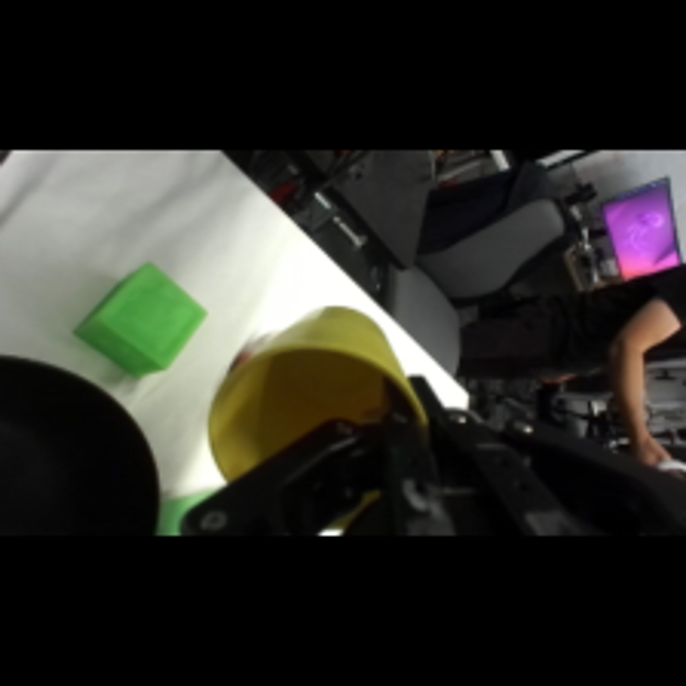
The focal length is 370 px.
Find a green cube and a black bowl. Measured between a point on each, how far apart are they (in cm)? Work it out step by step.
Green cube: pixel (142, 320), depth: about 24.8 cm
Black bowl: pixel (62, 451), depth: about 23.6 cm
Offset in the image plane: about 9.6 cm
Depth offset = 24.8 - 23.6 = 1.2 cm
Distance = sqrt(offset in the image plane^2 + depth offset^2) = sqrt(9.6^2 + 1.2^2) = 9.7 cm
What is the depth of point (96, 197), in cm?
28.4
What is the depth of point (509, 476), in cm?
8.5
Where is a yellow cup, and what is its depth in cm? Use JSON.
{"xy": [313, 390], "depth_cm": 19.6}
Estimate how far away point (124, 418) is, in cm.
22.1
